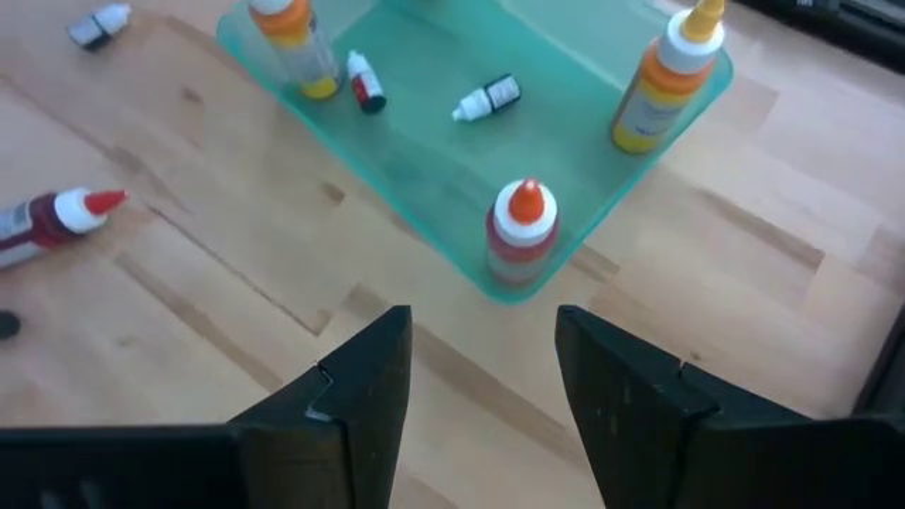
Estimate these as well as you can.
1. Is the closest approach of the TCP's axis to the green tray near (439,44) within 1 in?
No.
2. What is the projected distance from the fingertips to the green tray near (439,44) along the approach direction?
10.9 in or so.
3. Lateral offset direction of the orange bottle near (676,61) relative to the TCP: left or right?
That's right.
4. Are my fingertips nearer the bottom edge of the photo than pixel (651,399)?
No.
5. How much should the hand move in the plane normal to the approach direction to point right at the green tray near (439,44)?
The gripper should go 0.7 in to the left and 3.2 in up.
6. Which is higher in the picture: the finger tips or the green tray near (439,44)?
In the picture, the green tray near (439,44) appears higher than the finger tips.
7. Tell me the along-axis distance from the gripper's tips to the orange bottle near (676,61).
5.7 in ahead.
